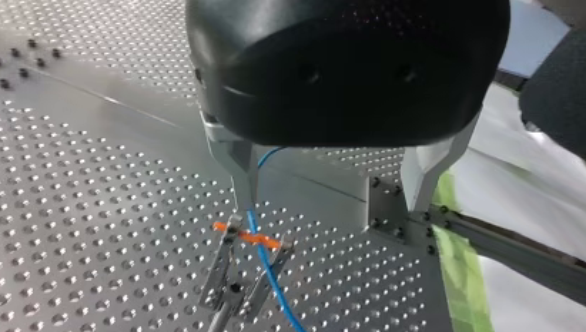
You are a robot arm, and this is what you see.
Of the two, the surface at <66, 70> and the surface at <388, 298>, the one nearest the camera is the surface at <388, 298>.
Behind the surface at <241, 294>, at a greater camera distance, sits the surface at <491, 150>, by 0.569 m.
From the viewpoint of this photo, the surface at <7, 150> is 0.396 m away.
Between the surface at <13, 121> and the surface at <101, 238>, the more distant from the lens is the surface at <13, 121>.
The surface at <7, 150> and the surface at <388, 298> sit about 0.380 m from each other.
